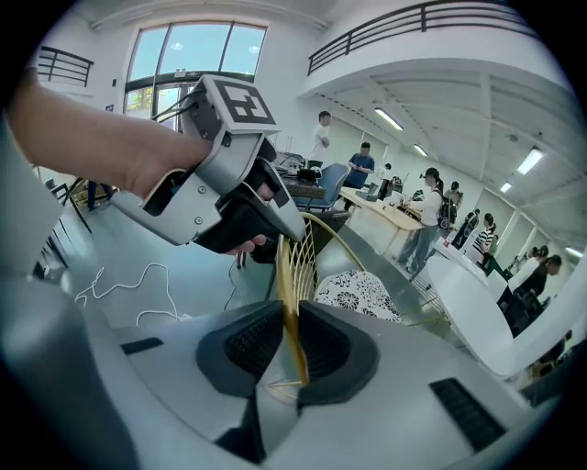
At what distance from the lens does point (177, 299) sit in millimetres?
686

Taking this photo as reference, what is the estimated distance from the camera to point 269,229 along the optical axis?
0.509 ft

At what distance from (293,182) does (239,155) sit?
0.78 m

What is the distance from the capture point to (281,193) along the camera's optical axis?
0.14m

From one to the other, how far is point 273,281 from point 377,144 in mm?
6451

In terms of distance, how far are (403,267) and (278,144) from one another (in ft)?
13.21

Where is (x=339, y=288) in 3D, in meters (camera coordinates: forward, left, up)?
(0.429, -0.156, -0.185)

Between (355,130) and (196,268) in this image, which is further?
(355,130)

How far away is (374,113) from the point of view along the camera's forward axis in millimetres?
3095

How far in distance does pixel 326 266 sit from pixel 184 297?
3.760 feet

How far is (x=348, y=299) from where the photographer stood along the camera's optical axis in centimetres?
40.8

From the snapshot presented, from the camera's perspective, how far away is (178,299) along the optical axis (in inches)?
27.05

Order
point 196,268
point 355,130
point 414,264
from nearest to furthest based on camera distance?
point 196,268, point 414,264, point 355,130

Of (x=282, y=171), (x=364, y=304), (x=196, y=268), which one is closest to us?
(x=364, y=304)

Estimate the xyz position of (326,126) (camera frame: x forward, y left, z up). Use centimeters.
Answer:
(196.9, -56.0, 177.1)

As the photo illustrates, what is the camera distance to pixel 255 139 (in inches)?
3.97

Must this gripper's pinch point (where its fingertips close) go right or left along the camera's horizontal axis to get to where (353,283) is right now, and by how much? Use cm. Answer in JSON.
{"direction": "right", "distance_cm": 22.2}

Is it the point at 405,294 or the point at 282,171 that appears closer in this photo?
the point at 282,171

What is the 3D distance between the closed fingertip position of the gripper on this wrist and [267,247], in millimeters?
314

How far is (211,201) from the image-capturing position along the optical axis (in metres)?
0.10

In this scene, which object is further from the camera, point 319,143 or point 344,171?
point 319,143

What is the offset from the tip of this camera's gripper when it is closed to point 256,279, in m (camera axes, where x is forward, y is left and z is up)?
(0.856, 0.253, -0.286)

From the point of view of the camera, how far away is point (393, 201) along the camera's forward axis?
159.9 cm

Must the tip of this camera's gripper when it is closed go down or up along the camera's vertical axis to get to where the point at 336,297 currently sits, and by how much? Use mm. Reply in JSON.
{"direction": "down", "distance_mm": 148}

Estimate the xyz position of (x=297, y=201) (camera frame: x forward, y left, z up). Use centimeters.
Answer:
(123.3, -4.6, 27.8)

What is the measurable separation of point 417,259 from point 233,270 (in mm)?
2452

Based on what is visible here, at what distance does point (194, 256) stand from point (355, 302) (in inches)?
46.26
